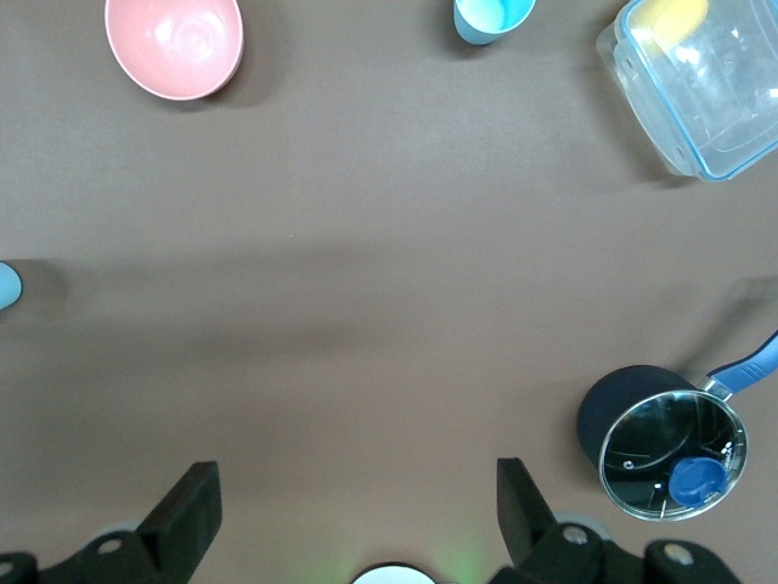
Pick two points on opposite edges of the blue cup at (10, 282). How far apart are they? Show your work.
Real size ≈ 4.5 cm
Edges: (10, 268), (10, 304)
Apparent size = 304 − 268 = 36 px
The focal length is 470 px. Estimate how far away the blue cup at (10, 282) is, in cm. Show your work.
Depth = focal length × real size / apparent size = 470 × 4.5 / 36 = 58.8 cm
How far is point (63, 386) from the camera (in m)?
0.613
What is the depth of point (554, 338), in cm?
59.2
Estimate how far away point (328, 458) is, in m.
0.635
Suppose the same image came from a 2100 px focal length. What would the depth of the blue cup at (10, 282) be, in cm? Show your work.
Depth = focal length × real size / apparent size = 2100 × 4.5 / 36 = 262.5 cm
